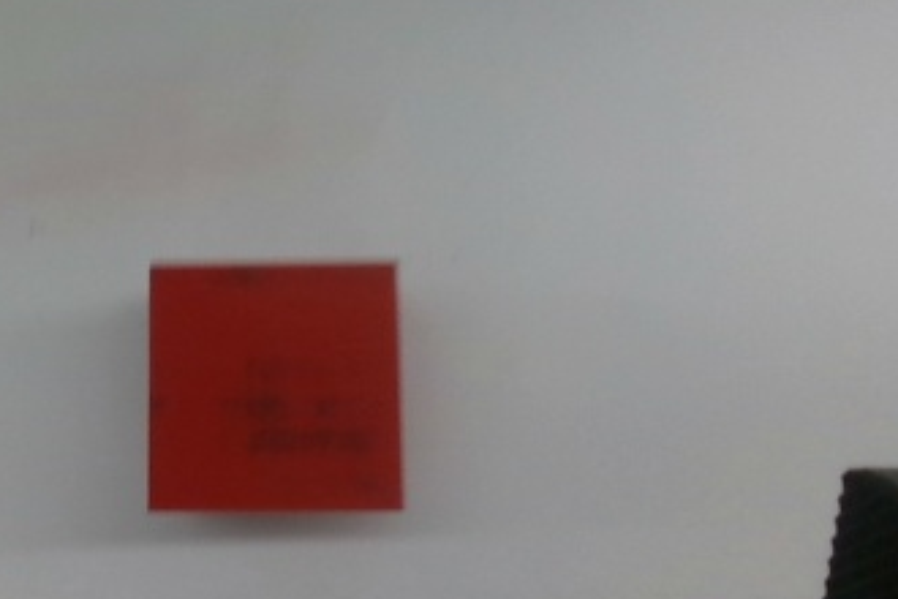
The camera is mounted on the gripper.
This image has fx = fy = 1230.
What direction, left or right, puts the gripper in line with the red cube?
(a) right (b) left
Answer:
(b) left
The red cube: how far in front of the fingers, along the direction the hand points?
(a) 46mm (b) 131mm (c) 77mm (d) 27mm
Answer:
(b) 131mm
